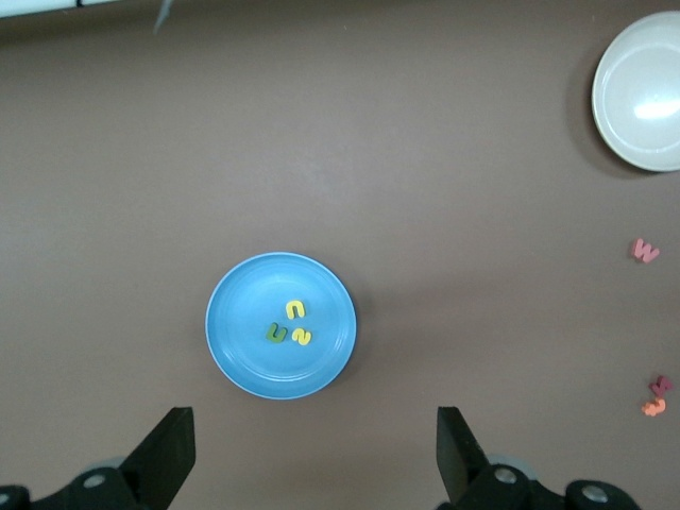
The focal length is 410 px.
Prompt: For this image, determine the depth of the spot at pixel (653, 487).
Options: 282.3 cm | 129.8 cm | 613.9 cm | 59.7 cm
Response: 59.7 cm

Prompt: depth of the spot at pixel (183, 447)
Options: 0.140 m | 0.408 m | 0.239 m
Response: 0.140 m

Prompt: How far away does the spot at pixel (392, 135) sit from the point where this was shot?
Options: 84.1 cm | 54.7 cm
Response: 54.7 cm

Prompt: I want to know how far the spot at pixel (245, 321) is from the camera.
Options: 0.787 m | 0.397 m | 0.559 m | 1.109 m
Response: 0.559 m

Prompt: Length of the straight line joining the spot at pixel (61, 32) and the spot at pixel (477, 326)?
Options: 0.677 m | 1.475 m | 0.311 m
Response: 0.677 m

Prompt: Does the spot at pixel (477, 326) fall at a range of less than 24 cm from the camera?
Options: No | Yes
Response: No

